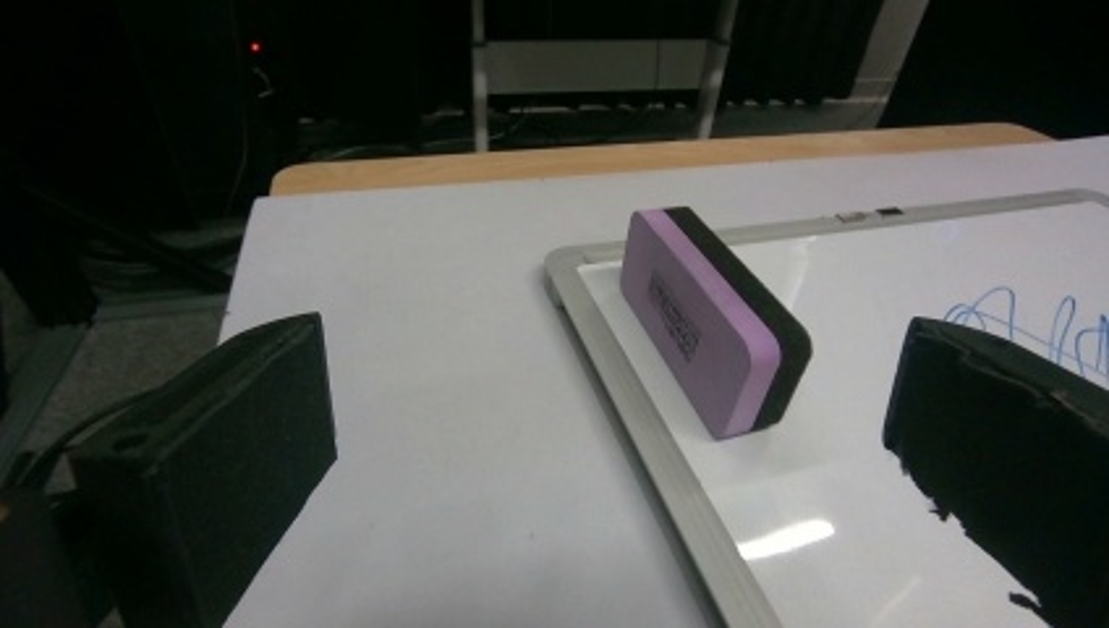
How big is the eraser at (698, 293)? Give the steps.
Real size ≈ 10.7 cm
Edge pixels: (645, 213), (780, 416)
Size in the image = √((780 − 645)² + (416 − 213)²) = 244 px
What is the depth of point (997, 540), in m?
0.071
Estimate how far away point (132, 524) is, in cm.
5.5
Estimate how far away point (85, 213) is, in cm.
109.1
